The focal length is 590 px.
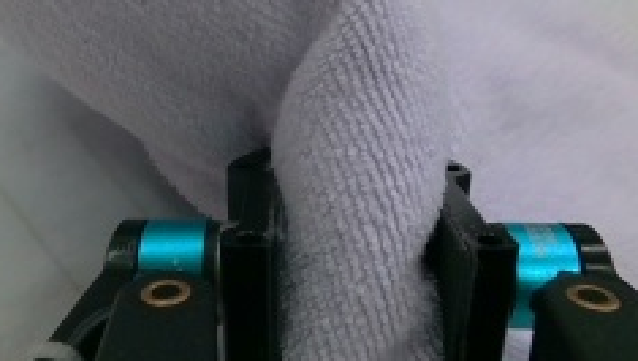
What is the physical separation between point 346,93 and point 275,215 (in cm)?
1.9

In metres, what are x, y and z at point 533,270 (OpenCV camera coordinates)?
(0.028, 0.012, 0.080)

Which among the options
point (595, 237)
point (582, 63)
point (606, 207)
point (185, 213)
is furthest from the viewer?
point (582, 63)

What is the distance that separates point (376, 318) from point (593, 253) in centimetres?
3.2

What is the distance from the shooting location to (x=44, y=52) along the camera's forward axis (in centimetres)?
8.5

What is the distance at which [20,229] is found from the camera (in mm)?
105

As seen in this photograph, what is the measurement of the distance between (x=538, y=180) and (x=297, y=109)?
0.367ft

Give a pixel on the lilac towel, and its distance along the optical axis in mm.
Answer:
[362,120], 78 mm

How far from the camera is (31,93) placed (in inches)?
4.75

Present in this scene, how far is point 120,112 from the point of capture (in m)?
0.090

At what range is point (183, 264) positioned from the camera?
0.078m

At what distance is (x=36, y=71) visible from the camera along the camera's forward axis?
124 millimetres

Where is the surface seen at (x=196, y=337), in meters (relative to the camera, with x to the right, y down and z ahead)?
(-0.013, 0.016, 0.061)

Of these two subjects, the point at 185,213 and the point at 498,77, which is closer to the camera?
the point at 185,213

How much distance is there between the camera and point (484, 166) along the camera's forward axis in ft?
0.541

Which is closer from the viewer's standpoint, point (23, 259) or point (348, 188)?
point (348, 188)

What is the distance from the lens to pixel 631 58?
9.35 inches
